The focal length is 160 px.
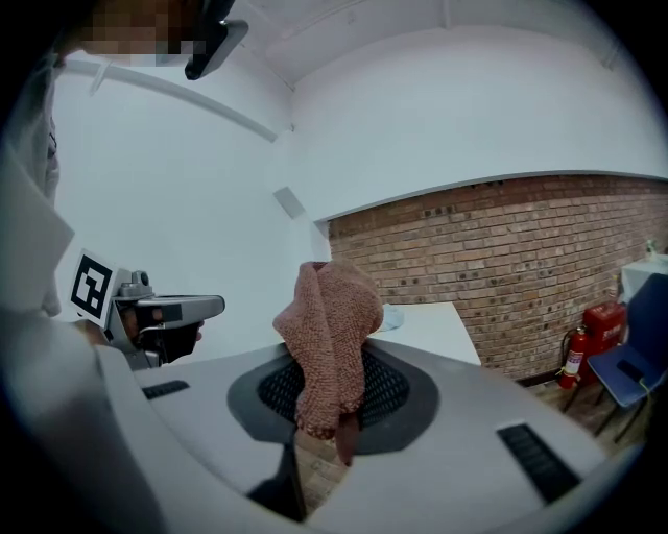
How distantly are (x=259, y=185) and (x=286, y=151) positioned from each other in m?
0.47

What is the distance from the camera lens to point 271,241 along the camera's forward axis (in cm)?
104.7

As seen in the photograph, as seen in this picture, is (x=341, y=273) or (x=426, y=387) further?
(x=341, y=273)

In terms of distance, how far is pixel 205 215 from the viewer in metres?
0.70

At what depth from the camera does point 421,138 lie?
29.94 inches

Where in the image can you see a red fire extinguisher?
[581, 350]

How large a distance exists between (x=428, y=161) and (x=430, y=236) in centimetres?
46.5

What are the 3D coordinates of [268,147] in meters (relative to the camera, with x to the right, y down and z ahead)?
(-0.546, -0.982, 1.100)

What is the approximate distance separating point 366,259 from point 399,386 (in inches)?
43.91

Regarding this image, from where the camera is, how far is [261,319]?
2.907 feet

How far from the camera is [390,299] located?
1065mm

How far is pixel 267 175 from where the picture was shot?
3.539 feet

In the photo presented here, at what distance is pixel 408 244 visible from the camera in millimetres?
998

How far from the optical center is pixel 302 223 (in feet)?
3.89

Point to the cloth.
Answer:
(329, 334)

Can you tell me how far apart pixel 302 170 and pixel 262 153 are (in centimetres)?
35.4

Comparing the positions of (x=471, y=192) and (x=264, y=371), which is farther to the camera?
(x=471, y=192)

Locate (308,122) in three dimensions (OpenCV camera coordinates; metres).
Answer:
(-0.238, -1.325, 1.179)

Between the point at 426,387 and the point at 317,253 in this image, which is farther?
the point at 317,253
